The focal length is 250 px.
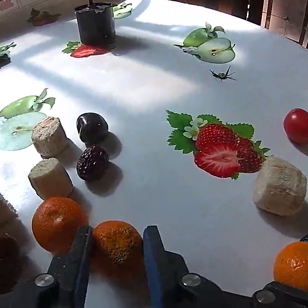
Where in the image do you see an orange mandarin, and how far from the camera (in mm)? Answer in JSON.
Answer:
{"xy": [116, 247], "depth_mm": 111}

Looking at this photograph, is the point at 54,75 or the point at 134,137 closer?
the point at 134,137

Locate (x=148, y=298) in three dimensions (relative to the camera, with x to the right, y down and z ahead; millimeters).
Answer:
(0, 77, 117)

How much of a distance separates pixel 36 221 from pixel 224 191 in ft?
0.40

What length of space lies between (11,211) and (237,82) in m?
0.26

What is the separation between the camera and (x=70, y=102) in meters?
0.24

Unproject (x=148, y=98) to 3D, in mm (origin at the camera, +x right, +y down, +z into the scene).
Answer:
(-4, -54, 239)

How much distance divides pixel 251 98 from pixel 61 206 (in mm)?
214

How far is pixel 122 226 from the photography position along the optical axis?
12.0 cm

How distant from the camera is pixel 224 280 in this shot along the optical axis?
123 mm

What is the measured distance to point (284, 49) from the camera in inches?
10.32

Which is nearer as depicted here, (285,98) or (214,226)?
(214,226)

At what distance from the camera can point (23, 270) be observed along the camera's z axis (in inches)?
4.79

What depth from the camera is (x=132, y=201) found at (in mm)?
160

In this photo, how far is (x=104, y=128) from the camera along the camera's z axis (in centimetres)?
19.1

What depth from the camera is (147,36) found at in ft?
1.19

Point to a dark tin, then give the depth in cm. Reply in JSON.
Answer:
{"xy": [96, 23], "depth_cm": 32.1}

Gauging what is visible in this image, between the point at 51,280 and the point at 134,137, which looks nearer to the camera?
the point at 51,280

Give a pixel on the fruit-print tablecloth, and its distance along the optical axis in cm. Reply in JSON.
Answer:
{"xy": [199, 106], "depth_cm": 23.0}

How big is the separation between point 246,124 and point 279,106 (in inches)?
2.28
